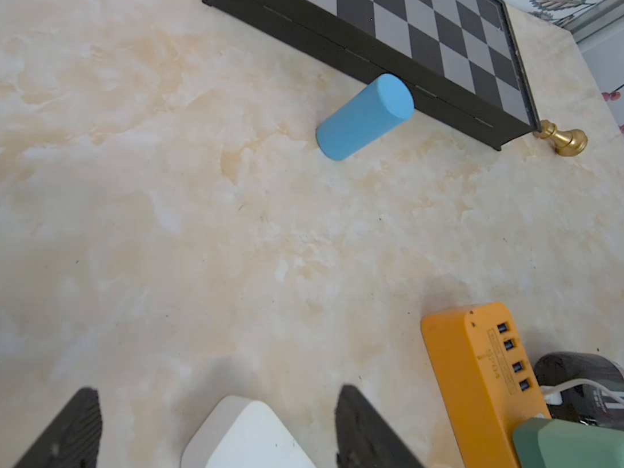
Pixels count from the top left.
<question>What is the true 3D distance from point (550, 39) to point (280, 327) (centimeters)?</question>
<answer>Roughly 61.7cm</answer>
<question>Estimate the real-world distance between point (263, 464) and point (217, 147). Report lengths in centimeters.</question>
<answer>Roughly 15.1cm</answer>
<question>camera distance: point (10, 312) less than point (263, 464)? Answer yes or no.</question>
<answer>Yes</answer>
